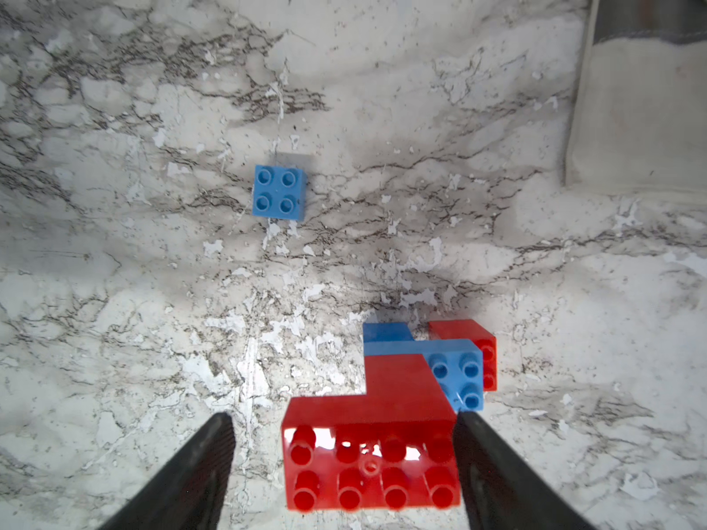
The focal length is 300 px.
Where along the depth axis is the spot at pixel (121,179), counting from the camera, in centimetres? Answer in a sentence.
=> The distance between the lens and the spot at pixel (121,179) is 21.4 centimetres.
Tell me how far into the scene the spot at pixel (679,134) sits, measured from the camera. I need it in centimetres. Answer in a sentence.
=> The z-distance from the camera to the spot at pixel (679,134) is 20.3 centimetres.
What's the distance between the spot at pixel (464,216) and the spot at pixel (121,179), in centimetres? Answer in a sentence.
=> The direct distance between the spot at pixel (464,216) and the spot at pixel (121,179) works out to 25.5 centimetres.
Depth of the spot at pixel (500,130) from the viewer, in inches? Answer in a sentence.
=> The distance between the lens and the spot at pixel (500,130) is 8.3 inches.
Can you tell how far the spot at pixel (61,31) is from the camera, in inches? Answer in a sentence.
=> From the lens, the spot at pixel (61,31) is about 8.1 inches away.
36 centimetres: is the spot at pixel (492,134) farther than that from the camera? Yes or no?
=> No.
